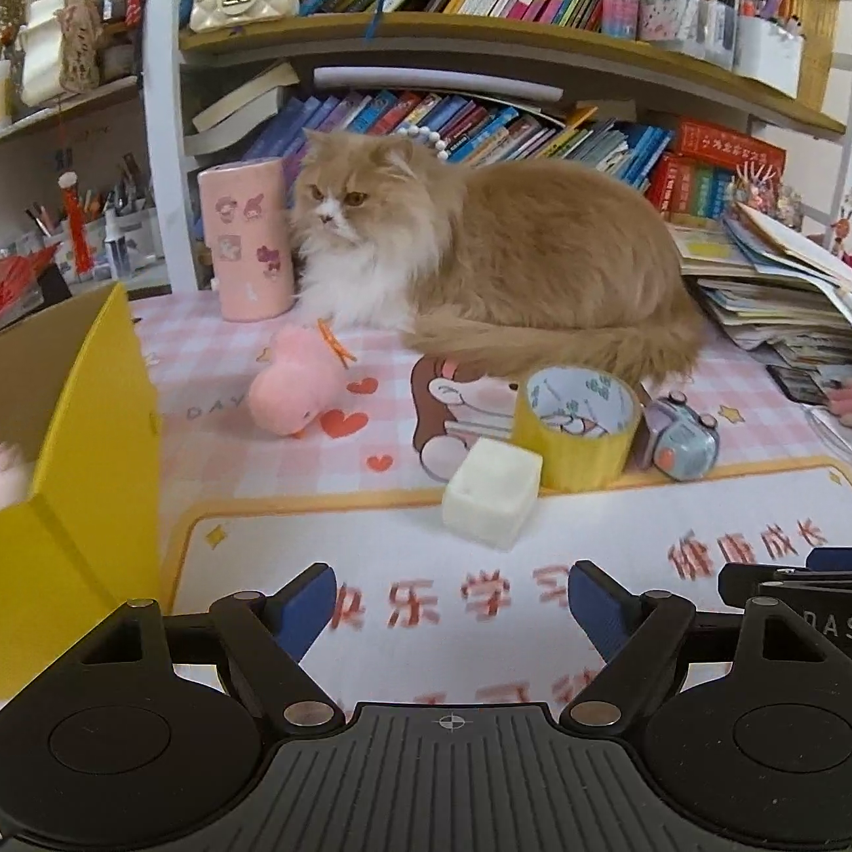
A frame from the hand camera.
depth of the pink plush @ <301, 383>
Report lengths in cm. Looks like 30.4 centimeters.
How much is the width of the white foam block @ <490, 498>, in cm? It's about 4.5 centimeters across.
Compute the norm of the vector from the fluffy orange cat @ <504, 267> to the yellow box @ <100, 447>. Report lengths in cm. It comes to 33.7 centimeters.
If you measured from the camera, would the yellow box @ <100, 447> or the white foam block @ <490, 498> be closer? The yellow box is closer to the camera.
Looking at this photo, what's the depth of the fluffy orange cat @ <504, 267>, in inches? Depth: 15.7 inches.
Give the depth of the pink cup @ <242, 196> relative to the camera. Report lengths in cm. 37.9 centimeters.
